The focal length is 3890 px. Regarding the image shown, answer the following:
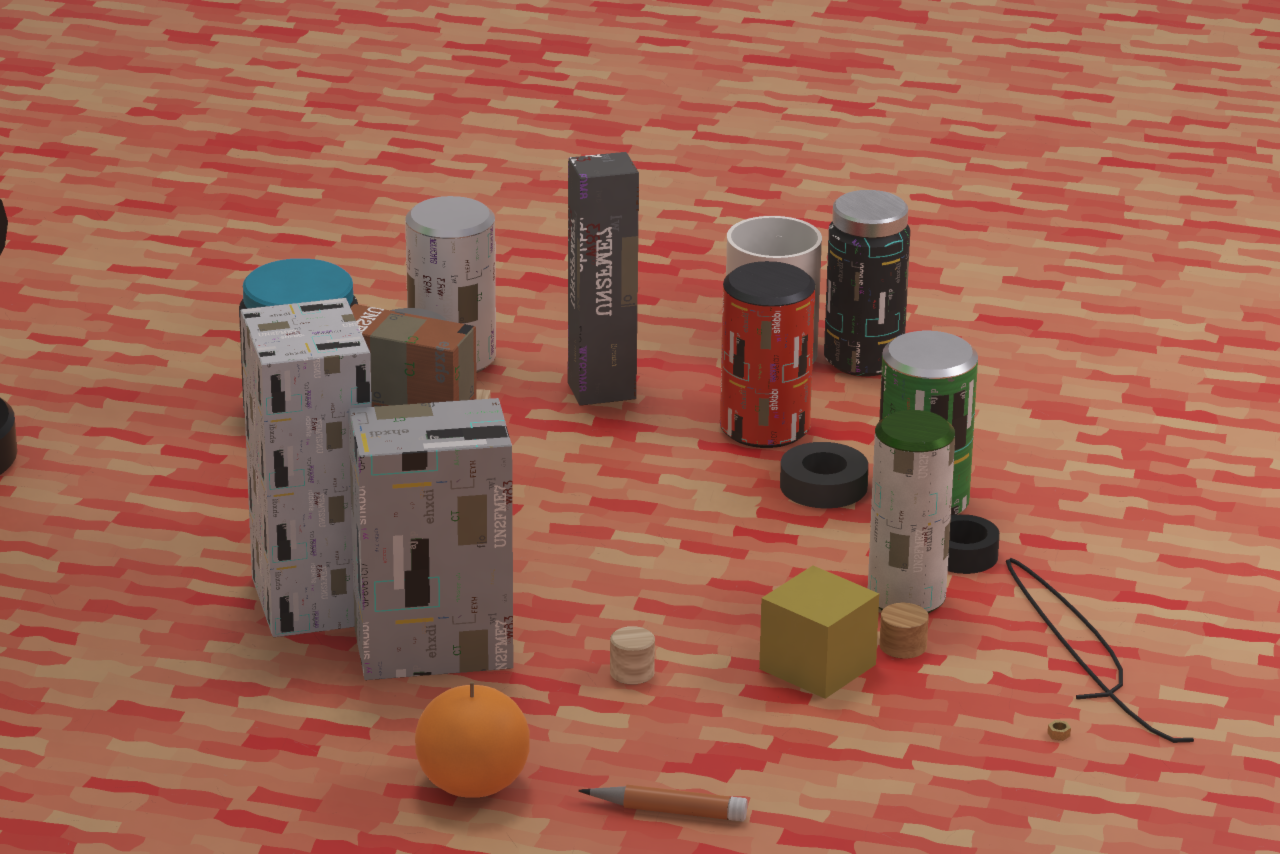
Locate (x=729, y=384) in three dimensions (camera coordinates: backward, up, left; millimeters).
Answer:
(-2799, 31, -64)

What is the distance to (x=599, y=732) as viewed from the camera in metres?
2.485

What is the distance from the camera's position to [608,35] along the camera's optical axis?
3469mm

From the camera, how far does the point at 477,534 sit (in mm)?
2495

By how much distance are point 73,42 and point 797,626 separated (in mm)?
1202

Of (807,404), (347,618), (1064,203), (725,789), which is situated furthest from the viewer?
(1064,203)

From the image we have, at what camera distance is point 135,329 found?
2.963 m

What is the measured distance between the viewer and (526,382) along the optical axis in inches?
114.02

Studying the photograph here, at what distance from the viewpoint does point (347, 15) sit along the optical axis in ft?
11.489

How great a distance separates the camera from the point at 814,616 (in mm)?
2507

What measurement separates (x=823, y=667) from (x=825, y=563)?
17.1 centimetres

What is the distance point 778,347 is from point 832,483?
0.110m

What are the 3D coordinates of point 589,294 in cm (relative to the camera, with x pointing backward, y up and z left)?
(-282.2, 9.6, 3.7)

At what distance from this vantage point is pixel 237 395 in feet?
9.427

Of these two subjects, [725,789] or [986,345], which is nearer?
[725,789]

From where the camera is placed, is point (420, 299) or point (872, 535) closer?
point (872, 535)

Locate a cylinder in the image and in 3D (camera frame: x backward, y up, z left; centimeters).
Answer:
[632,655], at (-252.2, -14.8, 0.5)

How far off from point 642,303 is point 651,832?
712 mm
